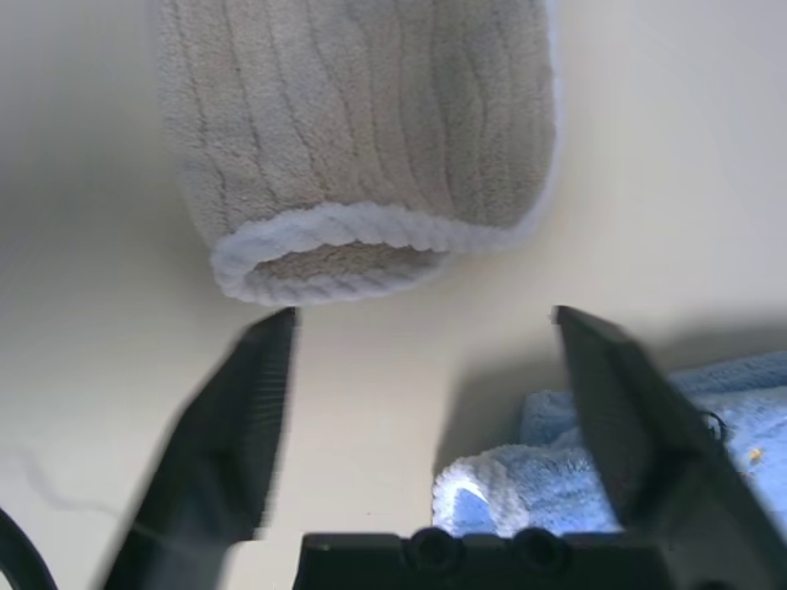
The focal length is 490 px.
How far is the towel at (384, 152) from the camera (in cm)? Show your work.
Real size ≈ 13.3 cm
Endpoints: (174, 152), (553, 152)
Apparent size = 553 - 174 = 379 px
Distance = focal length * real size / apparent size = 490 * 13.3 / 379 = 17.2 cm
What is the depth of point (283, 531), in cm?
19.1
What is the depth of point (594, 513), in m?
0.16
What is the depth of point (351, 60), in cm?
16.4
